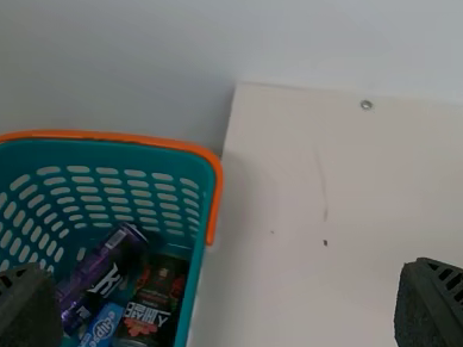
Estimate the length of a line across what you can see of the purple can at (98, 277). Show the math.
Actual size ≈ 5.2 cm
Edges: (82, 261), (112, 291)
Size in pixels = √((112 − 82)² + (291 − 261)²) = 42 px
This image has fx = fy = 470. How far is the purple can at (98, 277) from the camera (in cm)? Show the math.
Depth = focal length × actual size / size in pixels = 470 × 5.2 / 42 = 58.2 cm
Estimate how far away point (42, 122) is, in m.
0.703
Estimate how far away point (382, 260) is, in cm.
48.6
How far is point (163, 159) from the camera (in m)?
0.513
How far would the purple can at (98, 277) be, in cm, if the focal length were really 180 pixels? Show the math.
Depth = focal length × actual size / size in pixels = 180 × 5.2 / 42 = 22.3 cm
